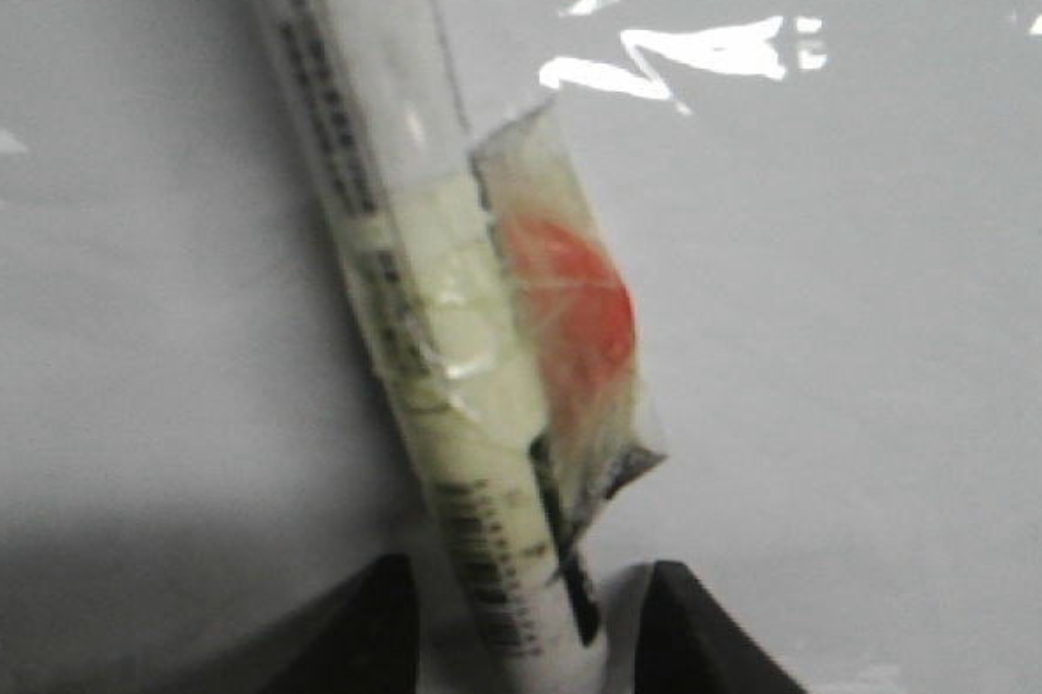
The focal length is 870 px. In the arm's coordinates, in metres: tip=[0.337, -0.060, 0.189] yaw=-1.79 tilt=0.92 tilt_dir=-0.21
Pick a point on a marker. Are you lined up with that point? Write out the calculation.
Marker: pixel (360, 59)
Going straight down, the gripper lands at: (529, 622)
Gap right in the picture ≈ -0.017 m
Gap up in the picture ≈ 0.028 m
Picture right, in the arm's axes = (cos(yaw), sin(yaw)) = (cos(-1.79), sin(-1.79)) = (-0.217, -0.976)
Picture up, in the arm's axes = (-sin(yaw), cos(yaw)) = (0.976, -0.217)
Move = gap right × picture right + gap up × picture up = -0.017 × (-0.217, -0.976) + 0.028 × (0.976, -0.217) = (0.031, 0.011) m
Target = tip + move = (0.337, -0.060) + (0.031, 0.011) = (0.368, -0.049) m
Length of the move = √(0.031² + 0.011²) = 0.033 m
Lined up (within 0.02 m)? 0.033 ≥ 0.02, so no
